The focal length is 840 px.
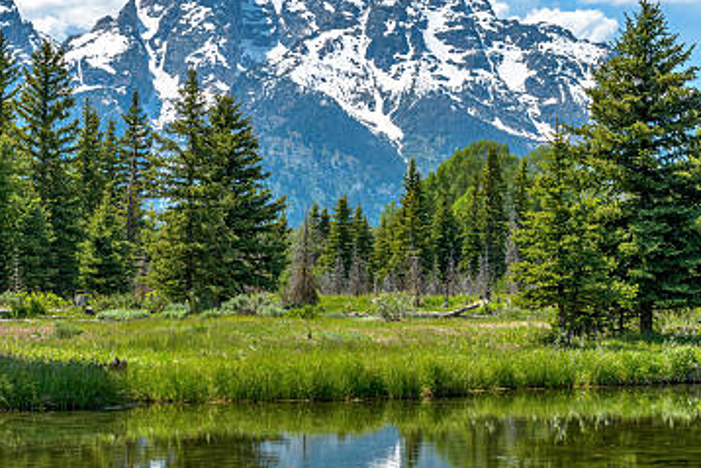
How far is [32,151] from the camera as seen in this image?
221ft

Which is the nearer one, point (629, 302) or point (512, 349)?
point (512, 349)

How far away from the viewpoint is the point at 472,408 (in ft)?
68.2

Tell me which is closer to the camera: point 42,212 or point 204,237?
point 204,237

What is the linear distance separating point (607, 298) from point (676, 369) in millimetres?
4706

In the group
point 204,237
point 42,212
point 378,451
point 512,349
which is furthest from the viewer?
point 42,212

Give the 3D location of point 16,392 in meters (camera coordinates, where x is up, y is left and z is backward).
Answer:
(-3.62, 7.63, -18.67)

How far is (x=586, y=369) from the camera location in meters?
25.9

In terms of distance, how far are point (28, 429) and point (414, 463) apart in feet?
26.1

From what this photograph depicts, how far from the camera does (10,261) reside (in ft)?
174

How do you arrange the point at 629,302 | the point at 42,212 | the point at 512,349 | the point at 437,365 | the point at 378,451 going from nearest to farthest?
the point at 378,451 < the point at 437,365 < the point at 512,349 < the point at 629,302 < the point at 42,212

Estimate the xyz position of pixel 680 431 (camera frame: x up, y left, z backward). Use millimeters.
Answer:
(-4003, -6653, -17018)

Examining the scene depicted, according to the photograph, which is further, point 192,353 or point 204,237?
point 204,237

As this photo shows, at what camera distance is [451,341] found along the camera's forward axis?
2907 centimetres

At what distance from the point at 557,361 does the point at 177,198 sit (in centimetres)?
2677

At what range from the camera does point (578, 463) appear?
44.6 feet

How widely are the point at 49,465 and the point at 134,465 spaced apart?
4.39ft

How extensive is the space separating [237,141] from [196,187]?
768 centimetres

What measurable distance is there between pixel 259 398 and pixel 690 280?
20968 millimetres

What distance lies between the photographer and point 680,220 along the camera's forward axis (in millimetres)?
34282

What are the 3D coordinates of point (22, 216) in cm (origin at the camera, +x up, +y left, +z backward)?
(109, 2034, -5143)

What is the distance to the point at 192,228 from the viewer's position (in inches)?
1763

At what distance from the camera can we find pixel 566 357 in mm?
26112
